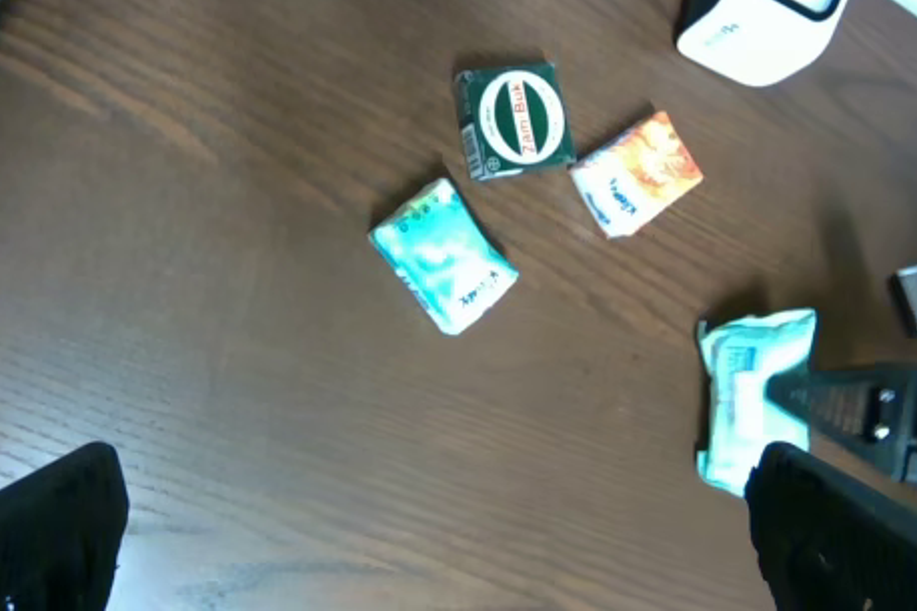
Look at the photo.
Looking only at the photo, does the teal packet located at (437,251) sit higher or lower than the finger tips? higher
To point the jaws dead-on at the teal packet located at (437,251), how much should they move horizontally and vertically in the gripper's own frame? right by 0.3 cm, down by 8.6 cm
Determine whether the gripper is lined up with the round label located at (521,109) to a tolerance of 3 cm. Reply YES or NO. NO
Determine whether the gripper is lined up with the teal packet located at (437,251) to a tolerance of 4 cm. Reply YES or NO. NO
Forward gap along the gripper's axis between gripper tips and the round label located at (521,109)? about 32.0 cm
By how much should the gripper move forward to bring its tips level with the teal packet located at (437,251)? about 25.3 cm
